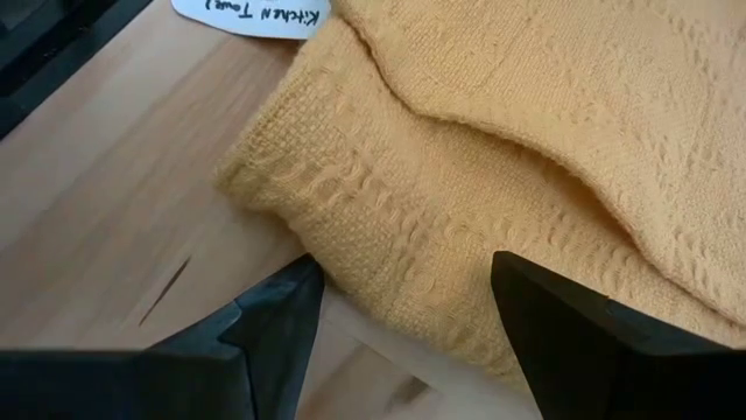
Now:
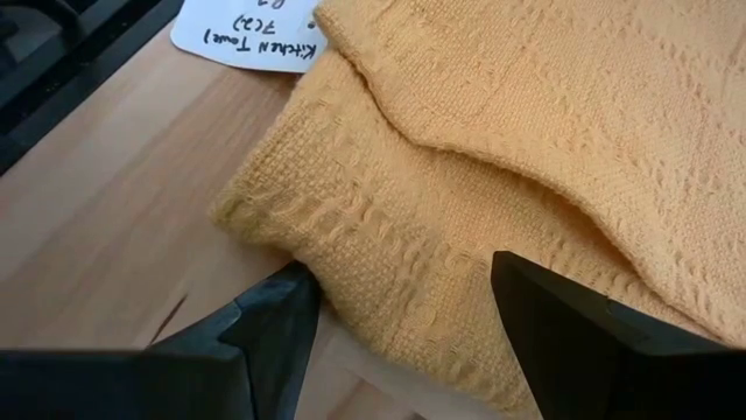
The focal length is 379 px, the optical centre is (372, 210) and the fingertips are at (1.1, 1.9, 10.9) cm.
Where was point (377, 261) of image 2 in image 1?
[374, 228]
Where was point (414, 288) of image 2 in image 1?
[412, 256]
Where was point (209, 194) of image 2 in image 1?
[211, 158]
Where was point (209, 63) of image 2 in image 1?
[210, 29]
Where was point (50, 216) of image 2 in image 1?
[50, 182]
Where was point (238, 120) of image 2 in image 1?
[239, 87]
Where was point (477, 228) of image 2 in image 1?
[477, 199]
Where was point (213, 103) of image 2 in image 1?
[214, 69]
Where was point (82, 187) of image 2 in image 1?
[82, 152]
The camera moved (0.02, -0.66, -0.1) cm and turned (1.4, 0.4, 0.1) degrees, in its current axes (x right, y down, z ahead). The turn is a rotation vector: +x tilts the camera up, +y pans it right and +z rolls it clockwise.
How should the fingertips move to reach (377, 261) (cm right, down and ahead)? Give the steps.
Match in image 1: (374, 228)
Lens distortion: small
With the camera's turn undone = (374, 228) rotated by (-1.4, -0.4, -0.1) degrees = (371, 237)
Disparity in y = 237 − 261 = -24 px
Pixels from centre = 237 − 210 = 27 px
Depth = (focal length × move down − pixels from centre × move ahead) ÷ disparity = (379 × (-0.66) − 27 × (-0.1)) ÷ (-24) = (-250.14 − (-2.7)) ÷ (-24) = -247.44 ÷ (-24) = 10.3 cm
Right of the camera = (x − centre x) × depth ÷ focal length = (377 − 372) × 10.3 ÷ 379 = 0.1 cm
Down from the camera = (y − centre y) × depth ÷ focal length = (261 − 210) × 10.3 ÷ 379 = 1.4 cm
Offset = (right, down, depth) − fingertips = (0.1, 1.4, 10.3) − (1.1, 1.9, 10.9) = (-1.0, -0.5, -0.6) cm
Between the fingers? yes
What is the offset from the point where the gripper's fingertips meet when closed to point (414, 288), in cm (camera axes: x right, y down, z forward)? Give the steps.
Match in image 1: (412, 256)
Lens distortion: small
With the camera's turn undone = (412, 256) rotated by (-1.4, -0.4, -0.1) degrees = (410, 265)
Disparity in y = 265 − 288 = -23 px
Pixels from centre = 265 − 210 = 55 px
Depth = (focal length × move down − pixels from centre × move ahead) ÷ disparity = (379 × (-0.66) − 55 × (-0.1)) ÷ (-23) = (-250.14 − (-5.5)) ÷ (-23) = -244.64 ÷ (-23) = 10.6 cm
Right of the camera = (x − centre x) × depth ÷ focal length = (414 − 372) × 10.6 ÷ 379 = 1.2 cm
Down from the camera = (y − centre y) × depth ÷ focal length = (288 − 210) × 10.6 ÷ 379 = 2.2 cm
Offset = (right, down, depth) − fingertips = (1.2, 2.2, 10.6) − (1.1, 1.9, 10.9) = (0.1, 0.3, -0.3) cm
Between the fingers? yes
